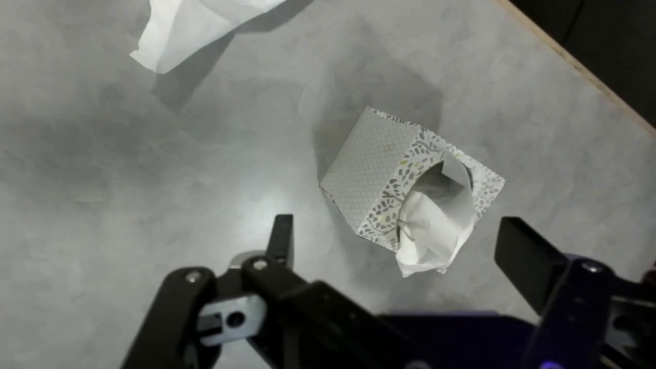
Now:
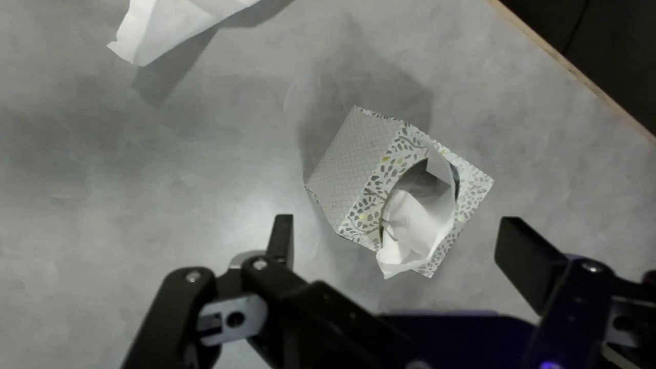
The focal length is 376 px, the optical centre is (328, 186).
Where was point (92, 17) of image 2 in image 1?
[112, 25]
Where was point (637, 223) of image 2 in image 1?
[637, 214]
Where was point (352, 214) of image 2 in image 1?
[371, 216]
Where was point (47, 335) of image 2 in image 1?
[73, 334]
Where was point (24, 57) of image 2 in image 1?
[47, 66]
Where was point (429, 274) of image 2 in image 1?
[443, 271]
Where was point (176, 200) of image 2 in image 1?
[195, 201]
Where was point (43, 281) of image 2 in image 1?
[69, 282]
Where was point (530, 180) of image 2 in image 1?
[536, 175]
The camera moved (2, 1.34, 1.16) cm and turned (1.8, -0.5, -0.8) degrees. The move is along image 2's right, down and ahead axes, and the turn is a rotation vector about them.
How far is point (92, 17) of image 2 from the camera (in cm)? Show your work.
Same point in image 1: (112, 25)
Lens distortion: small
With the camera's turn undone = (112, 25) rotated by (-1.8, 0.5, 0.8) degrees = (121, 37)
Disparity in x = 121 − 92 = 29 px
Pixels from centre = 121 − 328 = -207 px
Depth = (focal length × move right − pixels from centre × move ahead) / disparity = (376 × 2 − (-207) × 1.16) / 29 = (752 − (-240.12)) / 29 = 992.12 / 29 = 34.2 cm
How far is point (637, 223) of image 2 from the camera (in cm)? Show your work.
Same point in image 1: (637, 214)
Lens distortion: small
With the camera's turn undone = (637, 214) rotated by (-1.8, 0.5, 0.8) degrees = (643, 231)
Disparity in y = 231 − 223 = 8 px, too small to triangulate
Estimated depth ≈ 60.2 cm
